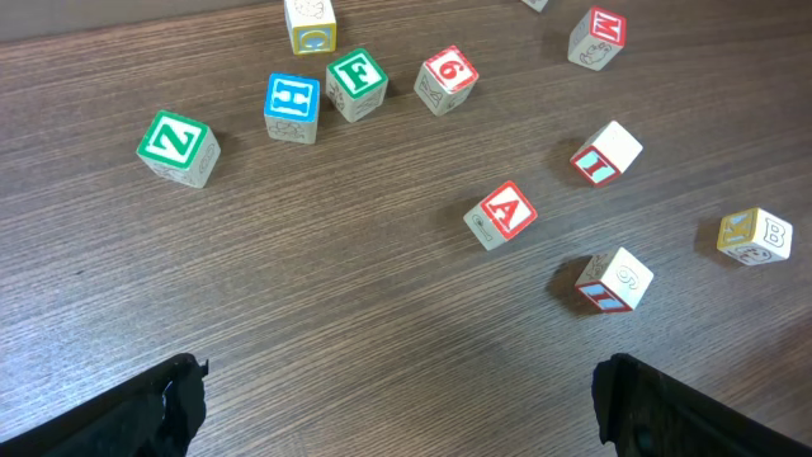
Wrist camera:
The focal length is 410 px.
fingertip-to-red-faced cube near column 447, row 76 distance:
22.4 cm
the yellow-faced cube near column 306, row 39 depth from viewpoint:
27.5 cm
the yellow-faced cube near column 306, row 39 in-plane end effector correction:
Left: 6.8 cm; up: 6.5 cm
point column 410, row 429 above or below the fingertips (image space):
Below
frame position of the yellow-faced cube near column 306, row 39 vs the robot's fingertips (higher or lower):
Higher
